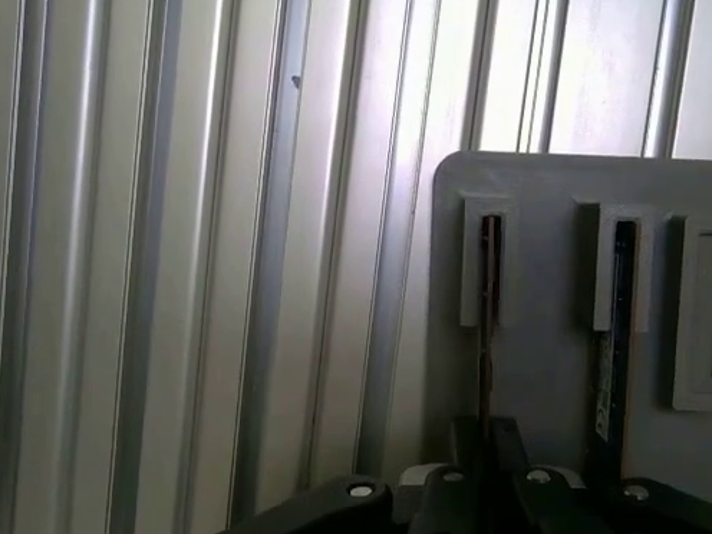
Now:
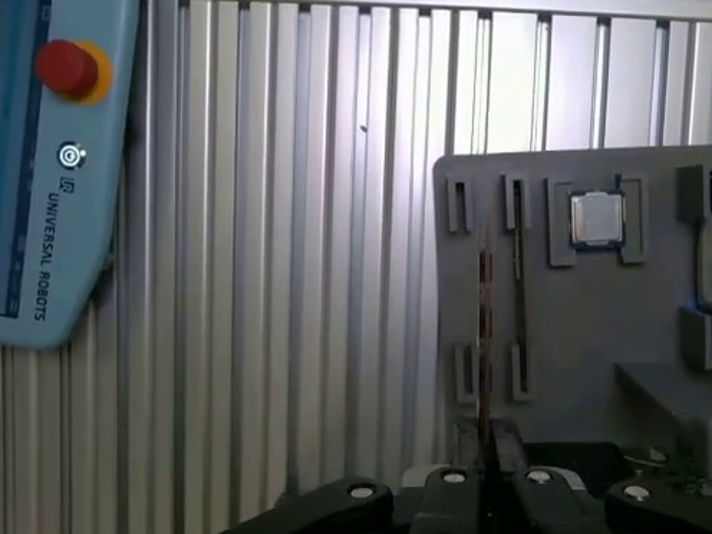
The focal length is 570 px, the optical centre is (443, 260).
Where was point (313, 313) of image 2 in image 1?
[166, 454]
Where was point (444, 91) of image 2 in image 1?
[471, 13]
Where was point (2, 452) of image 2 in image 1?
out of view
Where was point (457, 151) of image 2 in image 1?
[487, 143]
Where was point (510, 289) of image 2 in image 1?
[577, 444]
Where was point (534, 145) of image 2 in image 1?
[653, 145]
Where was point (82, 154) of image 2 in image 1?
out of view
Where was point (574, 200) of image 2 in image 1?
out of view
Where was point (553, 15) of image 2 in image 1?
out of view
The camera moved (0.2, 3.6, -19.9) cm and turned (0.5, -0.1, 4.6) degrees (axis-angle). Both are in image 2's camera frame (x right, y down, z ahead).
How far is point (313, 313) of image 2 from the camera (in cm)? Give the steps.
Match in image 1: (166, 454)
Lens distortion: small
With the camera's turn undone = (166, 454) rotated by (-0.5, 0.1, -4.6) degrees = (183, 481)
Disparity in y = 481 − 313 = 168 px
Pixels from centre = 481 − 260 = 221 px
Depth = (focal length × move down − pixels from centre × move ahead) / disparity = (570 × 3.6 − 221 × (-19.9)) / 168 = (2052 − (-4397.9)) / 168 = 6449.9 / 168 = 38.4 cm
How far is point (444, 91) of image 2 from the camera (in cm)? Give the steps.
Match in image 1: (471, 13)
Lens distortion: small
With the camera's turn undone = (471, 13) rotated by (-0.5, 0.1, -4.6) degrees = (452, 17)
Disparity in y = 17 − 91 = -74 px
Pixels from centre = 17 − 260 = -243 px
Depth = (focal length × move down − pixels from centre × move ahead) / disparity = (570 × 3.6 − (-243) × (-19.9)) / (-74) = (2052 − 4835.7) / (-74) = -2783.7 / (-74) = 37.6 cm
